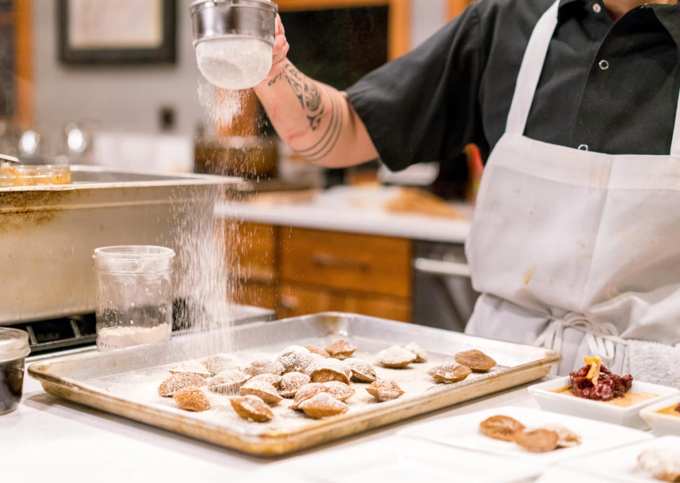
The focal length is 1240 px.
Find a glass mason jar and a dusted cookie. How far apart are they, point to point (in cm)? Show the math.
Glass mason jar: pixel (133, 295), depth ≈ 140.0 cm
Dusted cookie: pixel (323, 406), depth ≈ 117.0 cm
Offset in the image plane ≈ 23.7 cm
Depth offset = 140.0 - 117.0 = 23.0 cm
Total distance = √(offset in the image plane² + depth offset²) = √(23.7² + 23.0²) = 33.0 cm
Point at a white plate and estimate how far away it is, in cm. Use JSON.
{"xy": [528, 418], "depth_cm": 116.6}
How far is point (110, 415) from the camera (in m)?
1.213
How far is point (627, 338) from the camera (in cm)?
149.7
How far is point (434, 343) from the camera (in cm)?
147.1
